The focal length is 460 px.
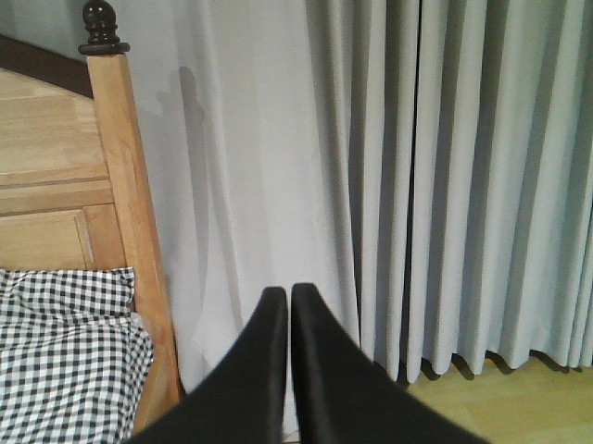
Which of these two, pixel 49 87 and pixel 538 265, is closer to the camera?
pixel 49 87

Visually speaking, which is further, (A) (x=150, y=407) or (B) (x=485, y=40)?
(B) (x=485, y=40)

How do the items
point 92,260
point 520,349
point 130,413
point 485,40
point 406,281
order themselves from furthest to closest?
1. point 520,349
2. point 406,281
3. point 485,40
4. point 92,260
5. point 130,413

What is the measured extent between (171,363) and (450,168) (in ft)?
2.775

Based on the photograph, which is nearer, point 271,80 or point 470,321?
point 271,80

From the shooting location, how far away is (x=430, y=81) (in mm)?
1122

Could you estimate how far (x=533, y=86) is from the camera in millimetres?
1208

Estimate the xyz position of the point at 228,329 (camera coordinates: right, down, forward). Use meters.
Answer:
(-0.142, 0.307, 1.107)

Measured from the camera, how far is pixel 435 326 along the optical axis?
4.539ft

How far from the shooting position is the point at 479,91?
1.169 m

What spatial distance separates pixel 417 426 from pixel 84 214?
98.6 cm

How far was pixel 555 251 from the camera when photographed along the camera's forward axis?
4.446 feet

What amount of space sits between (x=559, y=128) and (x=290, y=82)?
0.728 m

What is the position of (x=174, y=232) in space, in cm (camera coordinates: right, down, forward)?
(-26.7, 7.3, 109.1)

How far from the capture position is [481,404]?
53.00 inches

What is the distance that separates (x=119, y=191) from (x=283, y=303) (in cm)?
89.1

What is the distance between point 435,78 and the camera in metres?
1.125

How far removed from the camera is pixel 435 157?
1.251 meters

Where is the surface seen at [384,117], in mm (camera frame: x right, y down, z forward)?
(251, -220, 1190)

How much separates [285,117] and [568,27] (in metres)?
0.732

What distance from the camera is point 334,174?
117.6cm

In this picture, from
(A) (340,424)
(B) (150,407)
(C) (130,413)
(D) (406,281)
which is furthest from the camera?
(D) (406,281)

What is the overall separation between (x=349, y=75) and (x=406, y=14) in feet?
0.604
